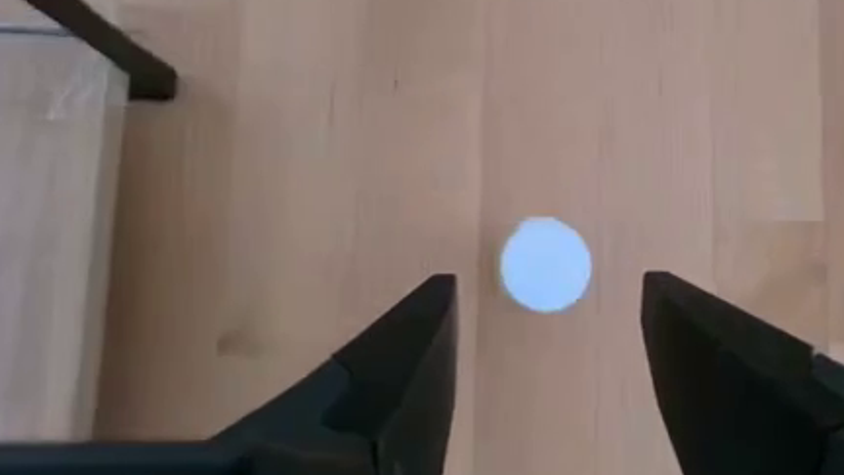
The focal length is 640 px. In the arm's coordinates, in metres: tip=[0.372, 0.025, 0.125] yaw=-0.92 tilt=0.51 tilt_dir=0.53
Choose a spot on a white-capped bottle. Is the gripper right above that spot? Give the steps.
White-capped bottle: pixel (548, 268)
Going straight down, the gripper lands at: (510, 295)
Error right in the picture ≈ 0.011 m
Error up in the picture ≈ 0.008 m
Picture right, in the arm's axes = (cos(yaw), sin(yaw)) = (cos(-0.92), sin(-0.92)) = (0.606, -0.796)
Picture up, in the arm's axes = (-sin(yaw), cos(yaw)) = (0.796, 0.606)
Move = error right × picture right + error up × picture up = 0.011 × (0.606, -0.796) + 0.008 × (0.796, 0.606) = (0.013, -0.004) m
New position = tip + move = (0.372, 0.025) + (0.013, -0.004) = (0.385, 0.021) m
Length of the move = √(0.013² + (-0.004)²) = 0.014 m
Lined up (within 0.02 m)? 0.014 < 0.02, so yes
